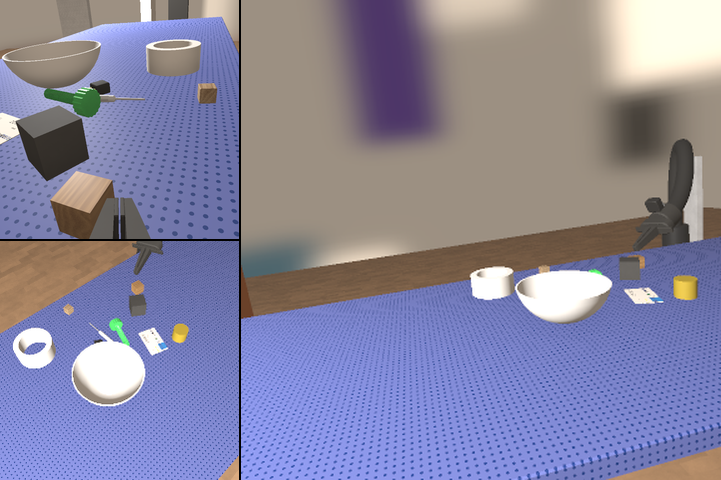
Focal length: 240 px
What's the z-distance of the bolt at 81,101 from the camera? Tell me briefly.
Close to 295 millimetres.
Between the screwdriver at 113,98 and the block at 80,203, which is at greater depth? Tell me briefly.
The screwdriver, I'd say.
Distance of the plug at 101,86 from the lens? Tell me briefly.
It's roughly 377 millimetres from the lens.
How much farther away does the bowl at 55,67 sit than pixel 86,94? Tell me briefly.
By about 78 millimetres.
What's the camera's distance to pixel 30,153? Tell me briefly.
It's roughly 221 millimetres from the lens.
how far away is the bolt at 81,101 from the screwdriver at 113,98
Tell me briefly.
It comes to 67 millimetres.
